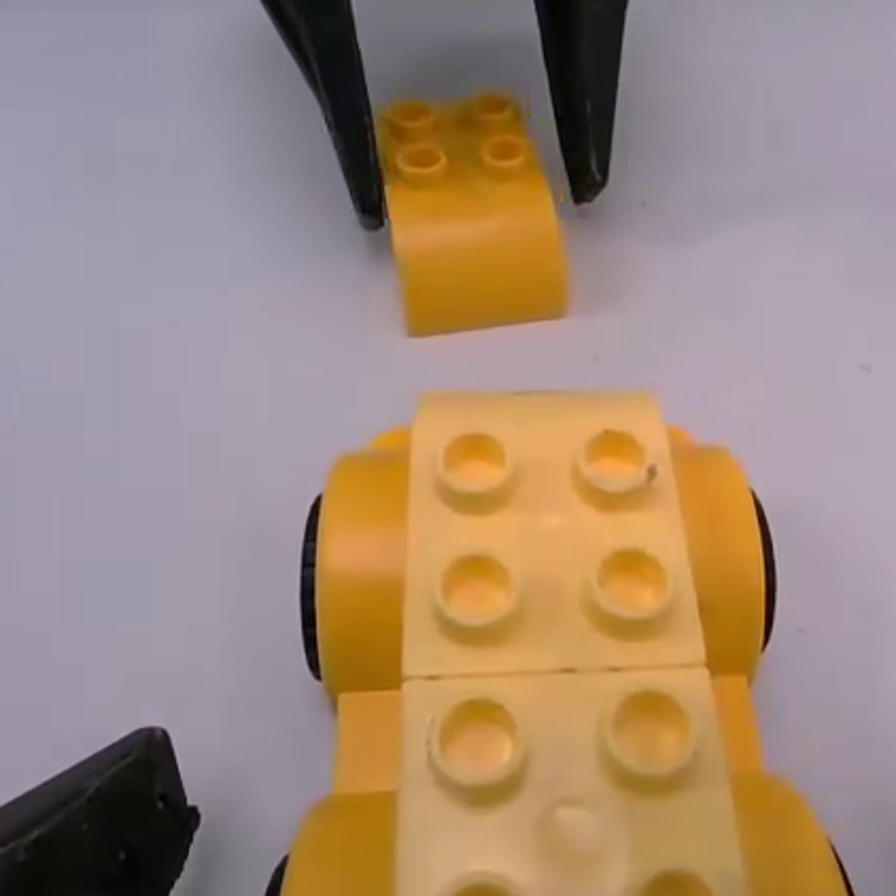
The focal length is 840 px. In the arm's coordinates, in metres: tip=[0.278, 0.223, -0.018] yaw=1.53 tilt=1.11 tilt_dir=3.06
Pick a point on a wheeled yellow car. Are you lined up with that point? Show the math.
Wheeled yellow car: at (550, 627)
Where the gripper would land, going straight down: (569, 771)
Error right in the image ~ -0.003 m
Error up in the image ~ 0.010 m
Image right, in the arm's axes = (cos(yaw), sin(yaw)) = (cos(1.53), sin(1.53)) = (0.041, 0.999)
Image up, in the arm's axes = (-sin(yaw), cos(yaw)) = (-0.999, 0.041)
Move = error right * image right + error up * image up = -0.003 * (0.041, 0.999) + 0.010 * (-0.999, 0.041) = (-0.010, -0.003) m
New position = tip + move = (0.278, 0.223) + (-0.010, -0.003) = (0.268, 0.220) m
Distance to move = sqrt((-0.010)**2 + (-0.003)**2) = 0.010 m
Lined up (within 0.02 m)? 0.010 < 0.02, so yes
